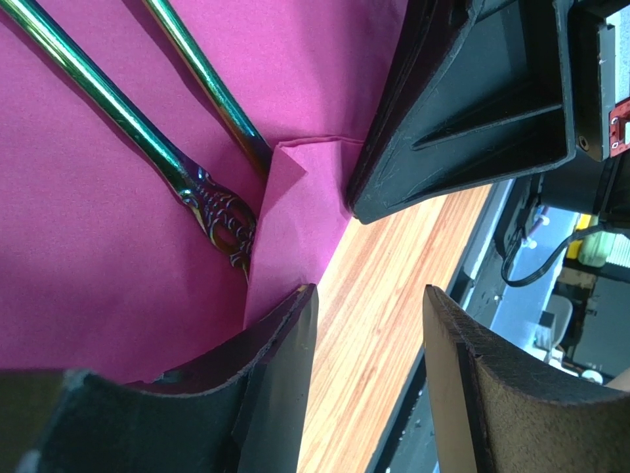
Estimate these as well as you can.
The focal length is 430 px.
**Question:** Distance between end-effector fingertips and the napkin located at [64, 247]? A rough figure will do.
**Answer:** 4 inches

